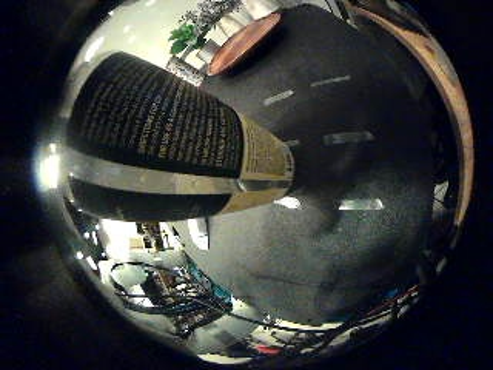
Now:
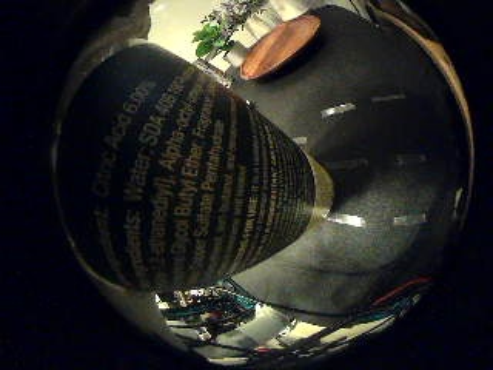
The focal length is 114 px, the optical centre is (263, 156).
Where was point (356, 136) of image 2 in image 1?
[298, 116]
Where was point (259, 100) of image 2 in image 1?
[223, 93]
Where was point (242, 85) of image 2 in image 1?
[211, 80]
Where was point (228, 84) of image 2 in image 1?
[201, 79]
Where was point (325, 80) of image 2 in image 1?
[278, 70]
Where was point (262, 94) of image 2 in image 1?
[227, 87]
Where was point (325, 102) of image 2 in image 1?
[274, 89]
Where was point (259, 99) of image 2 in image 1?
[224, 92]
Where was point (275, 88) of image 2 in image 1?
[236, 81]
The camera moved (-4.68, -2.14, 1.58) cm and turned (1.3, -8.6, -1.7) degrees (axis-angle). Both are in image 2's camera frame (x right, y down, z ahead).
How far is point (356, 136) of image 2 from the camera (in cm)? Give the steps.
Match in image 1: (298, 116)
Lens distortion: too large to triangulate
Depth by eye ~ 11.2 cm
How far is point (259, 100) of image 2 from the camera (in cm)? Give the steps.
Match in image 1: (223, 93)
Lens distortion: too large to triangulate
Depth by eye ~ 25.9 cm
